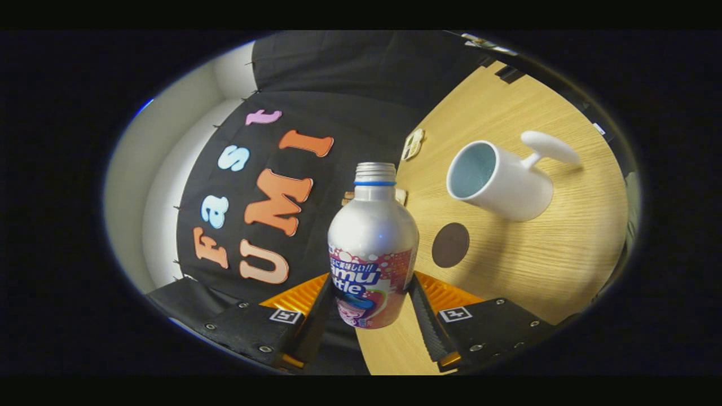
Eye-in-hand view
* **the dark round coaster @ x=450, y=245 camera distance (cm):** 25.5
* **larger camera distance the white cup @ x=500, y=179 or the point at x=307, y=181:** point at x=307, y=181
* **the silver bottle @ x=372, y=248 camera range (cm):** 9.9
* **camera range to the point at x=282, y=182 (cm):** 77.2
* **further back: the point at x=298, y=254 or the point at x=424, y=229:** point at x=298, y=254
